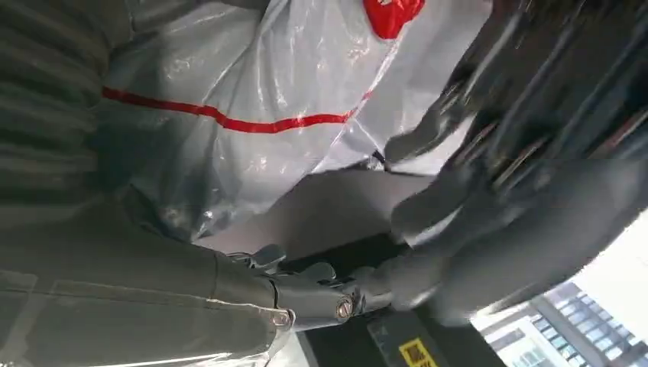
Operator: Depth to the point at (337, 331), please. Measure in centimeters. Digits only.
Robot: 29.2
